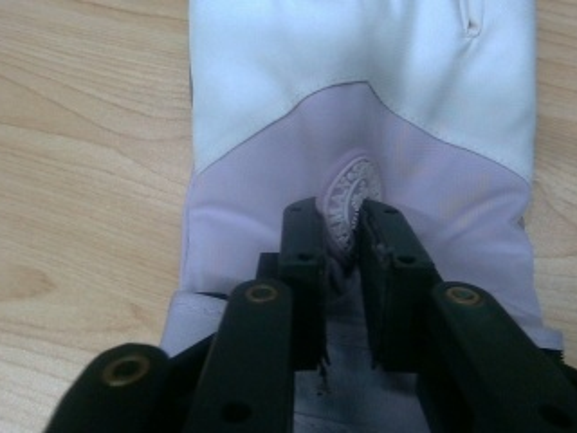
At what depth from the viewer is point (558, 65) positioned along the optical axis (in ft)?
0.456

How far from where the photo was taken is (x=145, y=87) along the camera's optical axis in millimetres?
153

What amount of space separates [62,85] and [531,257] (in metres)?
0.176

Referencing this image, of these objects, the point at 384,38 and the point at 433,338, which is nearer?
the point at 433,338

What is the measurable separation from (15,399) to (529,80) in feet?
0.606

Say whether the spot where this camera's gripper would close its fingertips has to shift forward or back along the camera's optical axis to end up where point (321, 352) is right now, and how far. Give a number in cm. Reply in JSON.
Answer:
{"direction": "back", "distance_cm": 3.5}

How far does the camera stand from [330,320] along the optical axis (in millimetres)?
93

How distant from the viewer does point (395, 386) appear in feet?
0.276

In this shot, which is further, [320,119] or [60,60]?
[60,60]

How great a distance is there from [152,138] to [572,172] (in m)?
0.146

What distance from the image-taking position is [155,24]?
0.162m

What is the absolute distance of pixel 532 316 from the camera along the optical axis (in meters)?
0.098

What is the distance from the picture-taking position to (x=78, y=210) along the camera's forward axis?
139 mm

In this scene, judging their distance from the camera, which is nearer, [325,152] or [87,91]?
[325,152]

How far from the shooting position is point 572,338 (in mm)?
112

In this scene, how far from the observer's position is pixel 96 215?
138 mm

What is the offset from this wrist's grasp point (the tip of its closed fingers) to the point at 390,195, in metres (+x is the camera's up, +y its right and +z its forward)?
(0.013, 0.018, 0.004)

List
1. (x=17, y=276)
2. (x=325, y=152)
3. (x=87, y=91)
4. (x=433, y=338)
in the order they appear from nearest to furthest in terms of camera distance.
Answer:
(x=433, y=338), (x=325, y=152), (x=17, y=276), (x=87, y=91)

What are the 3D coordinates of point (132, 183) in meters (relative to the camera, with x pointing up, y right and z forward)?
(0.012, -0.055, 0.141)

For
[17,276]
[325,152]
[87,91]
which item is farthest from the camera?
[87,91]

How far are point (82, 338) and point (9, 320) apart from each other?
0.086 ft

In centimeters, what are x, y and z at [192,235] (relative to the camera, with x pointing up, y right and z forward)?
(-0.6, -2.8, 11.6)

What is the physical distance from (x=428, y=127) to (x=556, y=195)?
0.050 m

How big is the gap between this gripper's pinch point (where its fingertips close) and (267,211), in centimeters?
2.0

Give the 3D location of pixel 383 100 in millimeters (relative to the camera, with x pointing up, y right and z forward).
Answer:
(36, 29, 121)

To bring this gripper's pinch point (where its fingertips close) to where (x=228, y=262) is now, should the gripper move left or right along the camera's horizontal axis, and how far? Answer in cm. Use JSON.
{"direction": "left", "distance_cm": 2.9}
